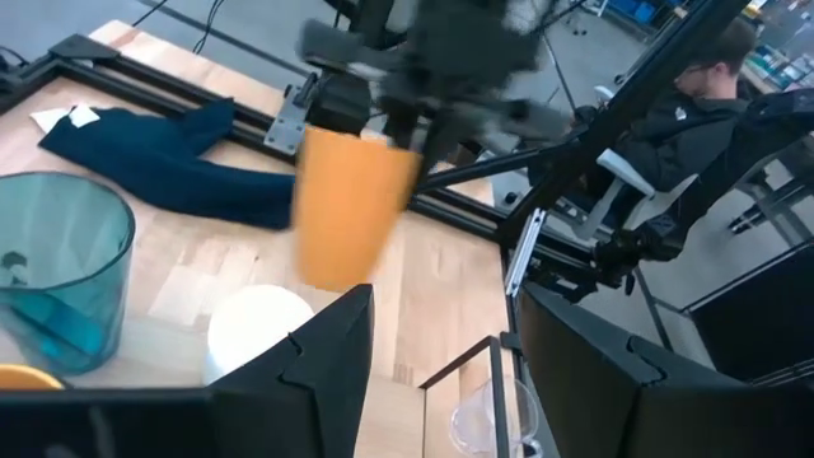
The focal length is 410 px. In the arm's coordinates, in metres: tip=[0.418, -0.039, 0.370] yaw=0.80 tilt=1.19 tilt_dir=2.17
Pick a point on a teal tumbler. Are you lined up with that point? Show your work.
Teal tumbler: at (66, 218)
Where the gripper would land if it went straight down: below the image
Offset right in the image ≈ -0.181 m
Offset up in the image ≈ 0.145 m
Image right, in the arm's axes = (cos(yaw), sin(yaw)) = (cos(0.80), sin(0.80)) = (0.697, 0.717)
Image up, in the arm's axes = (-sin(yaw), cos(yaw)) = (-0.717, 0.697)
Move = offset right × image right + offset up × image up = -0.181 × (0.697, 0.717) + 0.145 × (-0.717, 0.697) = (-0.230, -0.029) m
Goal = tip + move = (0.418, -0.039) + (-0.230, -0.029) = (0.188, -0.068) m
Distance to move = √((-0.230)² + (-0.029)²) = 0.232 m
Lined up (within 0.02 m)? 0.232 ≥ 0.02, so no
